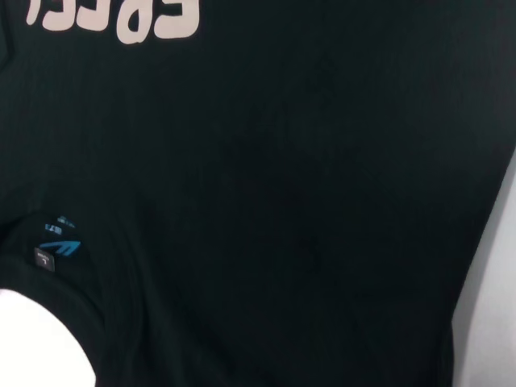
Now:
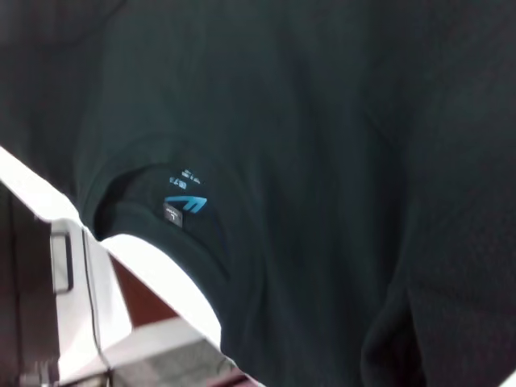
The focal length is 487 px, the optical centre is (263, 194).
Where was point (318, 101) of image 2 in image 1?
[223, 316]
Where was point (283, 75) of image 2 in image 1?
[185, 289]
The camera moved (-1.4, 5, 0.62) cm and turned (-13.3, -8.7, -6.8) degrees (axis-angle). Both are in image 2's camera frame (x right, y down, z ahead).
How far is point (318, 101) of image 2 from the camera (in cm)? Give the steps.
Match in image 1: (223, 316)
Lens distortion: small
Corrected for the turn = (223, 316) rotated by (13.3, 8.7, 6.8) degrees = (290, 199)
Disparity in y = 199 - 101 = 98 px
Pixels from centre = 199 - 194 = 5 px
Depth = (focal length * move down - pixels from centre * move ahead) / disparity = (487 * 5 - 5 * 0.62) / 98 = (2435 - 3.1) / 98 = 2431.9 / 98 = 24.8 cm
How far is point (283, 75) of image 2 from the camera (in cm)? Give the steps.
Match in image 1: (185, 289)
Lens distortion: small
Corrected for the turn = (185, 289) rotated by (13.3, 8.7, 6.8) degrees = (257, 169)
Disparity in y = 169 - 75 = 94 px
Pixels from centre = 169 - 194 = -25 px
Depth = (focal length * move down - pixels from centre * move ahead) / disparity = (487 * 5 - (-25) * 0.62) / 94 = (2435 - (-15.5)) / 94 = 2450.5 / 94 = 26.1 cm
